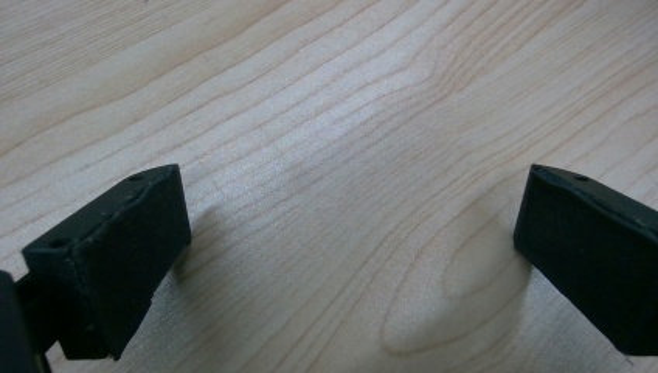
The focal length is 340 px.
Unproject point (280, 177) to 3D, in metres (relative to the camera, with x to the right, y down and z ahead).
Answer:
(-0.015, -0.003, 0.102)

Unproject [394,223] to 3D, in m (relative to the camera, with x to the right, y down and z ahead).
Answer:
(0.019, 0.011, 0.098)

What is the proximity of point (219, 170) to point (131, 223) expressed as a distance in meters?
0.041

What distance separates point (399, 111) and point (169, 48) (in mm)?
84

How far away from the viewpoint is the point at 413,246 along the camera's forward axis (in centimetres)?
9.6

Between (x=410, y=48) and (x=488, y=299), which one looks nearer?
(x=488, y=299)

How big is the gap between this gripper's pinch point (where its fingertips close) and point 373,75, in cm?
4.2

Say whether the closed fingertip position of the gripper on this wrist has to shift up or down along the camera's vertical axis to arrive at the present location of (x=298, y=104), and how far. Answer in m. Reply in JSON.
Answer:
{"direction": "up", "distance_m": 0.029}

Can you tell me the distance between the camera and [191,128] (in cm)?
10.8

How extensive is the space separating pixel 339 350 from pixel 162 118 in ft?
0.290

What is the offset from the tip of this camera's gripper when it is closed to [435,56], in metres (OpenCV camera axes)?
(0.028, -0.049, 0.010)

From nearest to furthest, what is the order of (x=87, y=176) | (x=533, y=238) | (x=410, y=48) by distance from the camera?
1. (x=533, y=238)
2. (x=87, y=176)
3. (x=410, y=48)

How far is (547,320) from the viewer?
0.089 m

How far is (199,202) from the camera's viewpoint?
0.325ft

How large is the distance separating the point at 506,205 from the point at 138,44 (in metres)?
0.136

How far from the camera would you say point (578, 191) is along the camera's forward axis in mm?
69

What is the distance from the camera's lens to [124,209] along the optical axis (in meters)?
0.063

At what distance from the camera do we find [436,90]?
116 mm

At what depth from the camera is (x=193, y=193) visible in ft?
0.328

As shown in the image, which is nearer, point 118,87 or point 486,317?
point 486,317

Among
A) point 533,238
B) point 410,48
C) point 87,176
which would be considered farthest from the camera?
point 410,48

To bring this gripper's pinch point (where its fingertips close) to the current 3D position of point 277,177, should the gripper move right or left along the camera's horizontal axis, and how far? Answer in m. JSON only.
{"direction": "left", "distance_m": 0.026}

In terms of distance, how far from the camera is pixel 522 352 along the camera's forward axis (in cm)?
8.6

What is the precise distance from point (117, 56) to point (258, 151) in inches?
2.53

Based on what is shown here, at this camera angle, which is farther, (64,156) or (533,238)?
(64,156)

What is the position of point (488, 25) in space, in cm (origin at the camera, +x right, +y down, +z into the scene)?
(6.1, -6.1, 12.8)

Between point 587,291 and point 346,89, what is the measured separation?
86 mm
